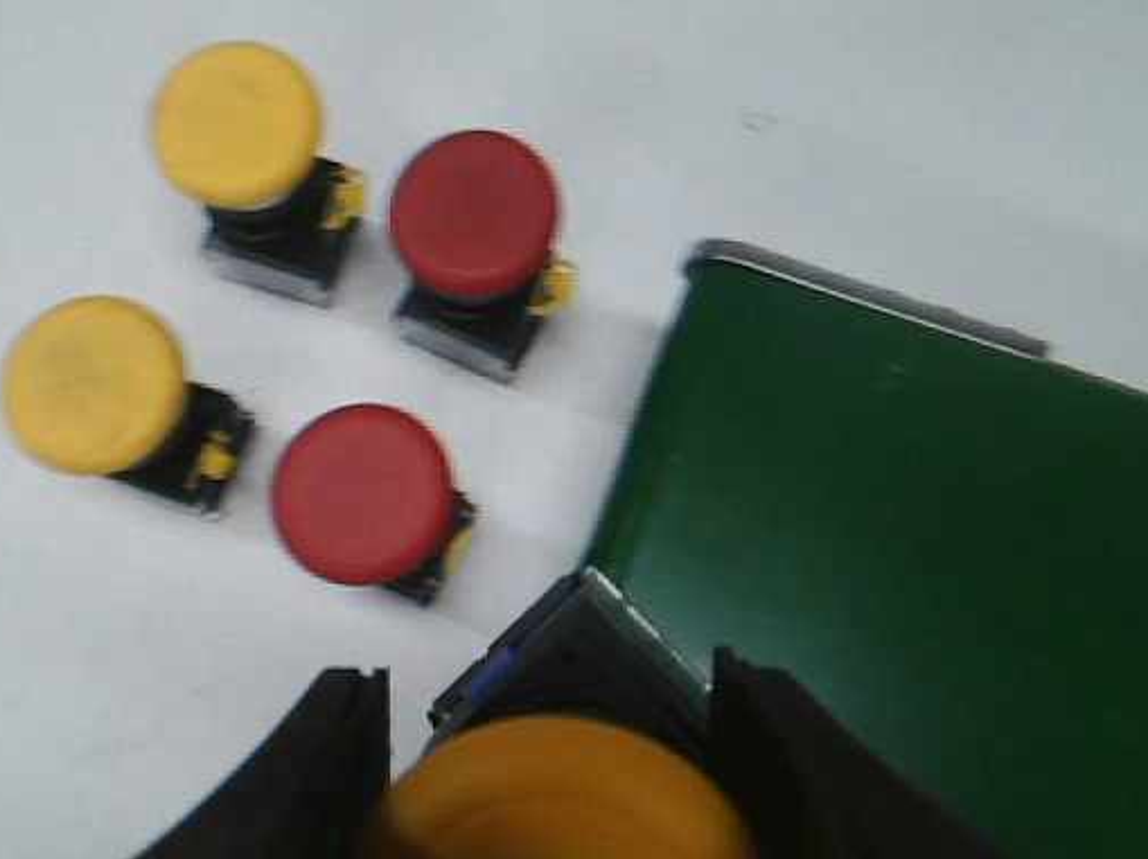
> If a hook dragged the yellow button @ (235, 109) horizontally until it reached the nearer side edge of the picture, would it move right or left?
Left.
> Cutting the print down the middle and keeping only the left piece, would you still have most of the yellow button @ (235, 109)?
Yes.
